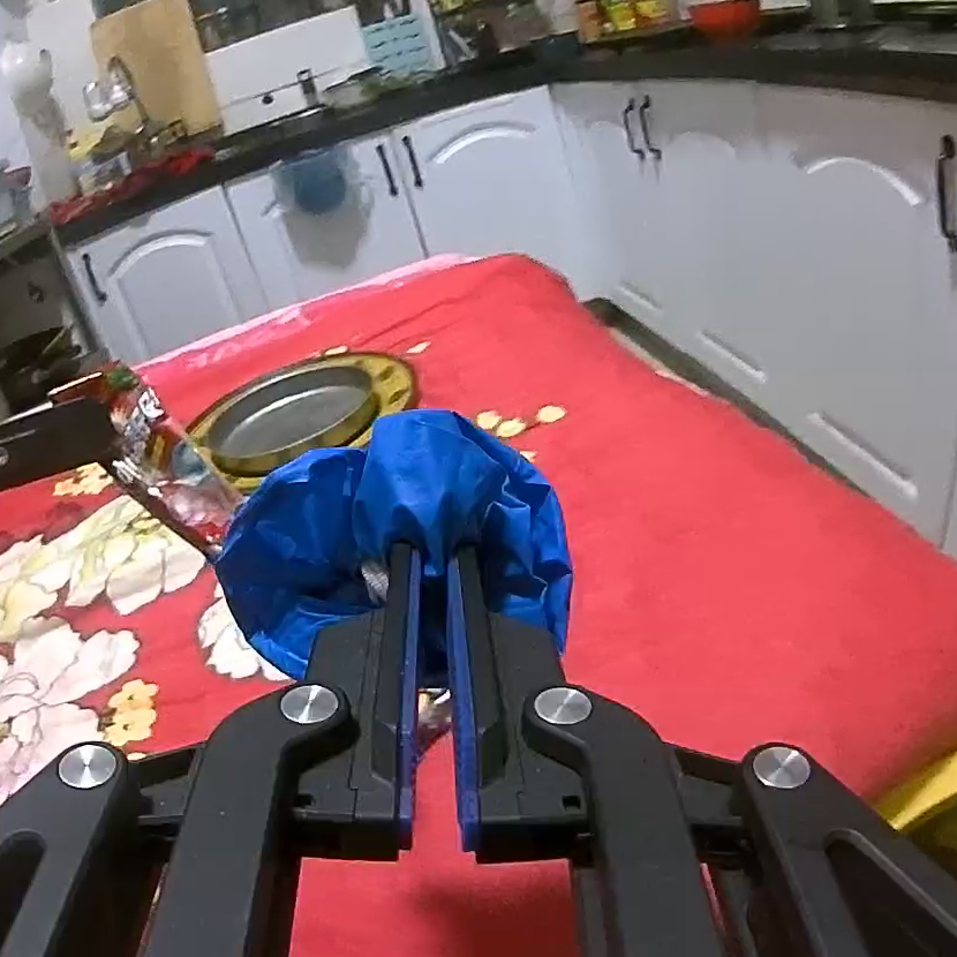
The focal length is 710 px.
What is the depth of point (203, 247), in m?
1.618
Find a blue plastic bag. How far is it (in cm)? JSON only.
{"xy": [434, 484], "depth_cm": 11.9}
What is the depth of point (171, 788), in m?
0.070
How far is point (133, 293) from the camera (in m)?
1.626
